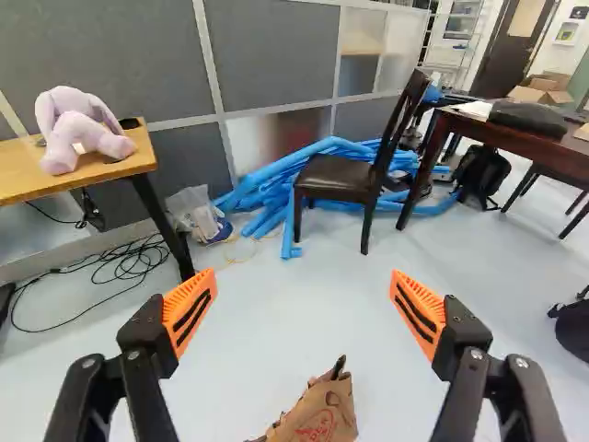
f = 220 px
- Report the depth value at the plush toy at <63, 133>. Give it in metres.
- 0.61m.
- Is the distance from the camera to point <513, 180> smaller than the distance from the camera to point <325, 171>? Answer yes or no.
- No.
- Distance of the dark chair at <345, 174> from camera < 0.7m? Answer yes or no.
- No.
